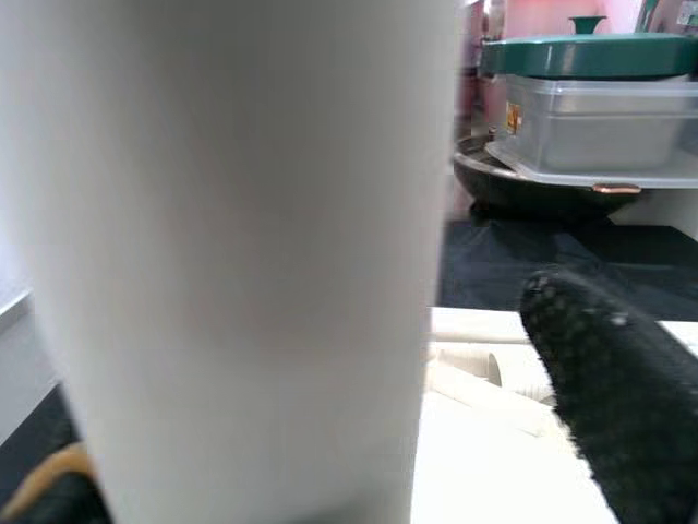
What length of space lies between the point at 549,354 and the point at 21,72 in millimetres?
89

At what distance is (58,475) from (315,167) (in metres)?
0.06

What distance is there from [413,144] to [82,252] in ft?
0.14

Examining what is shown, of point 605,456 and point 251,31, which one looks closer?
point 251,31

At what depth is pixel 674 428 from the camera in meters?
0.06

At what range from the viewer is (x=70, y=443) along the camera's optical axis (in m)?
0.06

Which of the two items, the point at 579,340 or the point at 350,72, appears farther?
the point at 579,340

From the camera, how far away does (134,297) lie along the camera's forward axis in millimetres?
54

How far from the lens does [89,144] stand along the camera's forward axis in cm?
4.7

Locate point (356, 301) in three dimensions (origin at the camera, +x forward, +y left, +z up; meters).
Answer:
(0.058, -0.001, -0.006)

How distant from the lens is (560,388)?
79 mm

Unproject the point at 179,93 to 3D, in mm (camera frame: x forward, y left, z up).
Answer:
(46, 18, 17)

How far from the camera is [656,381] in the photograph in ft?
0.21

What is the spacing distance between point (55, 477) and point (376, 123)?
0.07 metres

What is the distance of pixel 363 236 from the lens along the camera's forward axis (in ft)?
0.18

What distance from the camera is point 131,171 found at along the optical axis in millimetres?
48
